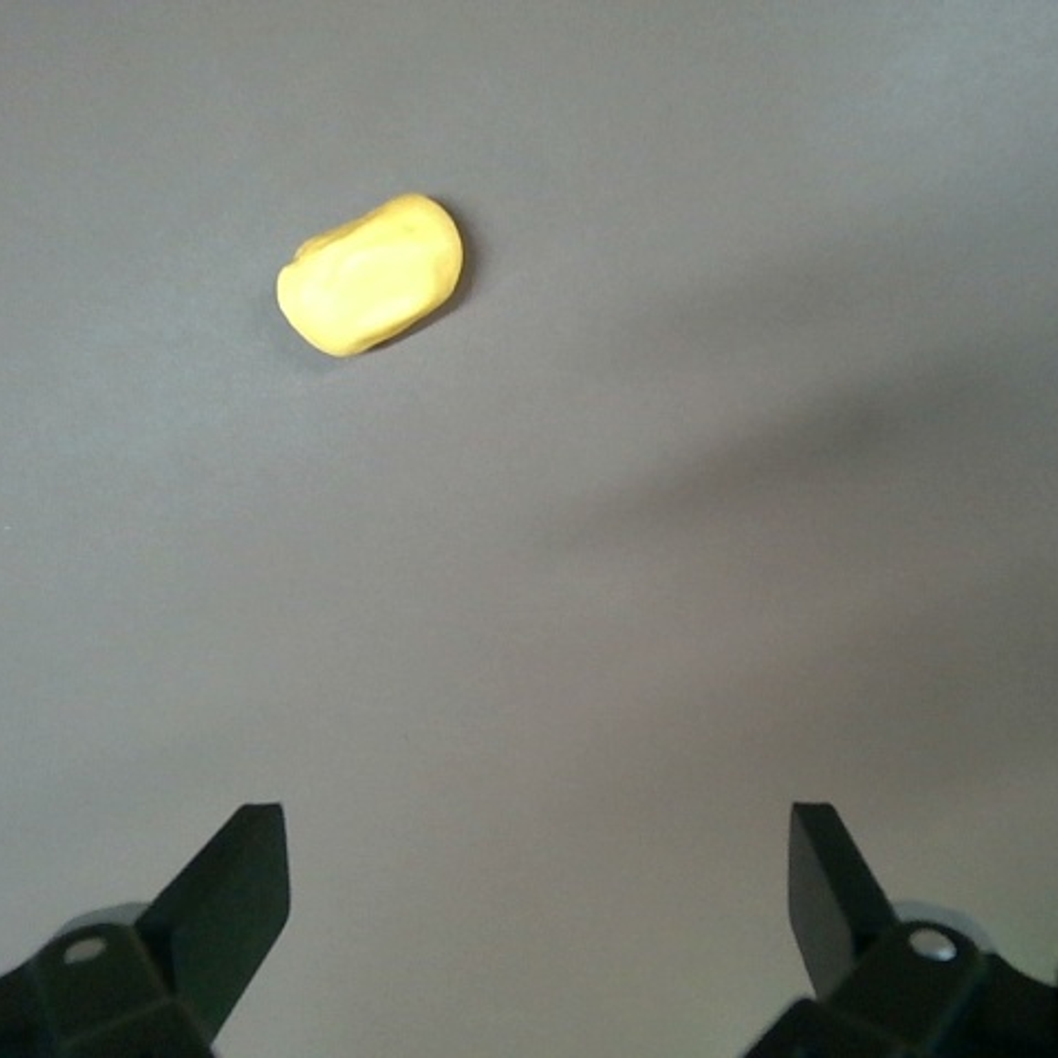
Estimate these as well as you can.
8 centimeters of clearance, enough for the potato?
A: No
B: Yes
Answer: B
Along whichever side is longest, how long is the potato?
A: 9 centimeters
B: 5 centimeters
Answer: A
